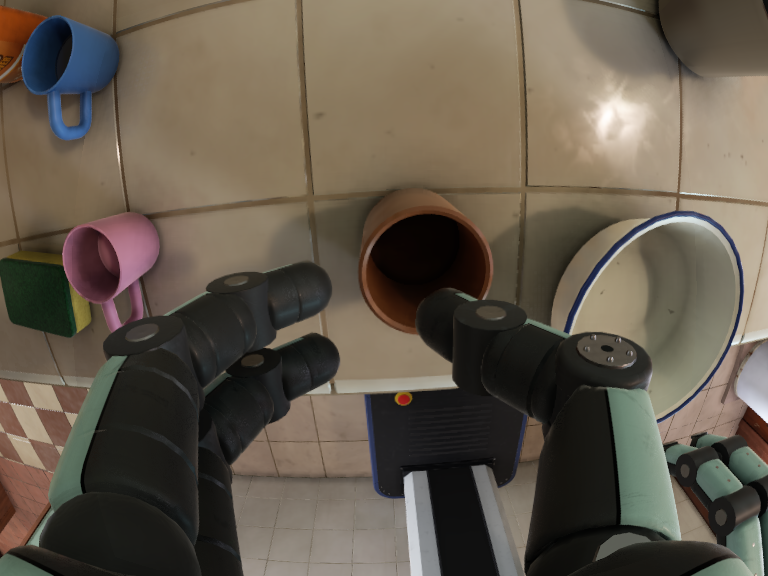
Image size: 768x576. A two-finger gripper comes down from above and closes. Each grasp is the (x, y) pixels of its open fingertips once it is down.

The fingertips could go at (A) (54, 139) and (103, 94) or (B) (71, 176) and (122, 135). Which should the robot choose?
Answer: A

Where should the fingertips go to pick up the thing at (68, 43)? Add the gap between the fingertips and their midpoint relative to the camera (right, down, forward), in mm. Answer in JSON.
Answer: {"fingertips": [[40, 105], [121, 46]], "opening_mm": 88, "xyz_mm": [-219, -151, 196]}

